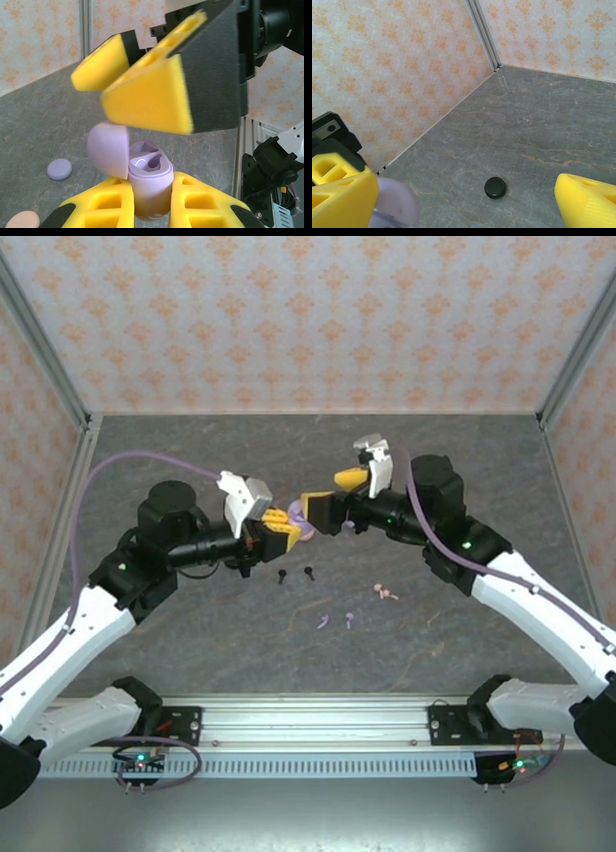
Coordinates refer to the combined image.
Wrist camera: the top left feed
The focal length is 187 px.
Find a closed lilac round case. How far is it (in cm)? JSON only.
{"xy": [58, 169], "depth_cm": 39.7}
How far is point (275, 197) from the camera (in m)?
0.471
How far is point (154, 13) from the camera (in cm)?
66.2
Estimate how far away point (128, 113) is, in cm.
8.0
